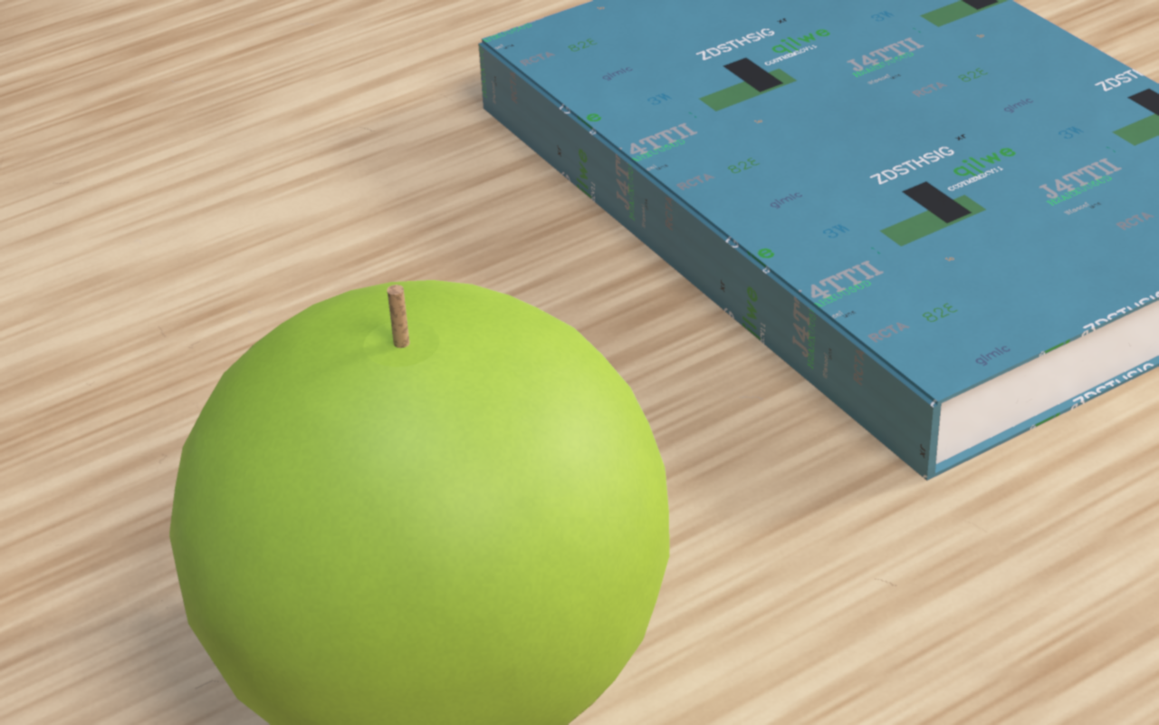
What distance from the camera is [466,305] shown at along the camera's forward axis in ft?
1.06

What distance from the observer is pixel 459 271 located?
457 millimetres

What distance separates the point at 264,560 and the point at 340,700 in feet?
0.08

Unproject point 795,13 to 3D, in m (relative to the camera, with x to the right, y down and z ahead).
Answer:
(0.053, -0.086, 0.503)

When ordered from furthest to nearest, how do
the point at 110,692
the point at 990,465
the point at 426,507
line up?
1. the point at 990,465
2. the point at 110,692
3. the point at 426,507

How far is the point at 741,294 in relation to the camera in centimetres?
43.2

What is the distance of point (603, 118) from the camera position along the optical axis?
46.8 cm

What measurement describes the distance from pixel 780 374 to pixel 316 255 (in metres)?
0.11

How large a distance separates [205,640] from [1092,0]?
32.7 cm

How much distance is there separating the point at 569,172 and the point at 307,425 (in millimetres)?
189

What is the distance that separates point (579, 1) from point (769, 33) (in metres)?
0.07

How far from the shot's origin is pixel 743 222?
0.43 meters

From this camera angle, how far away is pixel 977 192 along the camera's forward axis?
1.438 feet

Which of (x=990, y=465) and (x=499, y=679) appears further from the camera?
(x=990, y=465)

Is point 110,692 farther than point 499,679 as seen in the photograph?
Yes

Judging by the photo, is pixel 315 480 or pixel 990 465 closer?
pixel 315 480

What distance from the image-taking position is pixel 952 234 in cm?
42.7

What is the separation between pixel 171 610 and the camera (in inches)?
14.81

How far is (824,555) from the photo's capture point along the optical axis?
0.38 meters

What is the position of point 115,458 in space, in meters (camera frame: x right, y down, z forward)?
(-0.093, 0.019, 0.411)

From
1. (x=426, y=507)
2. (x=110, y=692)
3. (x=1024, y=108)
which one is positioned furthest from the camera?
(x=1024, y=108)

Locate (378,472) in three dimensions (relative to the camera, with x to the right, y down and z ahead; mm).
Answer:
(-29, 16, 299)
